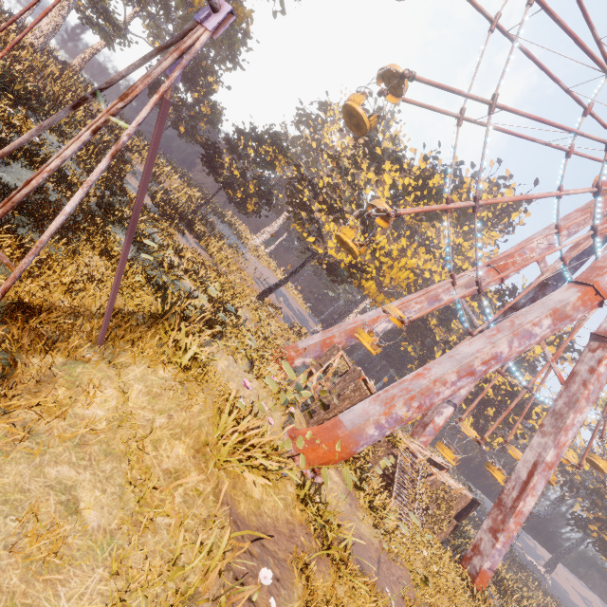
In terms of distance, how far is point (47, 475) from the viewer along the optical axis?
14.0 ft

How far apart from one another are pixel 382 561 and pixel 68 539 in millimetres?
11173

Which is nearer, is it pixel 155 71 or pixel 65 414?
pixel 155 71

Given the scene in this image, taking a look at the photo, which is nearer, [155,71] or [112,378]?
[155,71]

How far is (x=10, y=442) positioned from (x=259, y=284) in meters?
31.5

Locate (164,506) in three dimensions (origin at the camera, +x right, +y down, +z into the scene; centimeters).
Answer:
(-236, 345, 515)

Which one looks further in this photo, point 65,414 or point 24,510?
point 65,414

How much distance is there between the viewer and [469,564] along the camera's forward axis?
17859 mm

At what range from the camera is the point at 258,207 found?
3156cm

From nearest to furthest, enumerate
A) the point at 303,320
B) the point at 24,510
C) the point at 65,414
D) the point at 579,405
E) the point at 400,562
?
the point at 24,510 < the point at 65,414 < the point at 400,562 < the point at 579,405 < the point at 303,320

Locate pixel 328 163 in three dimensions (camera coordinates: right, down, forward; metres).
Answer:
(5.25, -29.23, 63.41)

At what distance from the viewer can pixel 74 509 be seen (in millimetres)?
4254

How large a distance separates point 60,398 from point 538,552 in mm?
110844

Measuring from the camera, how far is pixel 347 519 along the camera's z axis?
1151cm

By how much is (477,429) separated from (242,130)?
49.1 meters

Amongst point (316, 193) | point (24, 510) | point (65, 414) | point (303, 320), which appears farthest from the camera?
point (303, 320)

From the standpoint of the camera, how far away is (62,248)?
30.9 ft

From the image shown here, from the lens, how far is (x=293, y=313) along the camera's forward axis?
42.1 metres

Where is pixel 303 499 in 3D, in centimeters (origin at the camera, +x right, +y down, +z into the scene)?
(-1, 567, 879)

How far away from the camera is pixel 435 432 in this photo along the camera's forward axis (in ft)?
79.9

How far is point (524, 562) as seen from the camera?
57312 millimetres

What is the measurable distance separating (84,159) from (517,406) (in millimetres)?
53894

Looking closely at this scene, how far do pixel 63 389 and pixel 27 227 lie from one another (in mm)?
6423
